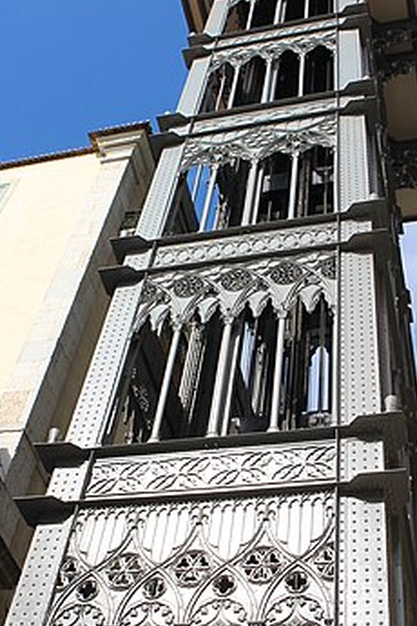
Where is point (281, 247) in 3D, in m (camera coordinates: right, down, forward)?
(0.93, -0.83, 12.17)

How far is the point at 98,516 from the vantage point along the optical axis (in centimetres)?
935

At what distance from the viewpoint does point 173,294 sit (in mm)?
11960

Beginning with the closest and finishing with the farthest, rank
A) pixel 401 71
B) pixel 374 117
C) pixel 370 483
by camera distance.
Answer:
1. pixel 370 483
2. pixel 374 117
3. pixel 401 71

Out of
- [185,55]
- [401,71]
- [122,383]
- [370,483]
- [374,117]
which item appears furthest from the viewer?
[401,71]

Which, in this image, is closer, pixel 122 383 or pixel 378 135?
pixel 122 383

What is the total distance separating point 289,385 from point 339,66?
224 inches

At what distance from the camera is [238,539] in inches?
344

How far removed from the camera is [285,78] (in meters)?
19.3

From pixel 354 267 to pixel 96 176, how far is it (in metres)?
10.3

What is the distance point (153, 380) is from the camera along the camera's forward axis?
15071mm

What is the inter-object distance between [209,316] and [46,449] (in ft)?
8.95

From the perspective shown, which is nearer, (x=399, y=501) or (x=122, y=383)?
(x=399, y=501)

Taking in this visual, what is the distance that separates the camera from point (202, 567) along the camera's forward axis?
858 cm

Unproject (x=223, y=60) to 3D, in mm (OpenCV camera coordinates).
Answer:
(286, -4692, 17696)

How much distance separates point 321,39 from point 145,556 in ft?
37.7

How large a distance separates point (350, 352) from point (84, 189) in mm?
11187

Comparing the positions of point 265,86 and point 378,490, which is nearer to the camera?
point 378,490

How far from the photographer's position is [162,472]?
9594 millimetres

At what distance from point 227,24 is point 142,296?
1059 centimetres

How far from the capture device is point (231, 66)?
1758 cm

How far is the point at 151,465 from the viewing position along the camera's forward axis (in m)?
9.70

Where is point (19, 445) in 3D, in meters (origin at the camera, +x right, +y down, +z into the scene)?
(-2.82, 1.97, 14.16)
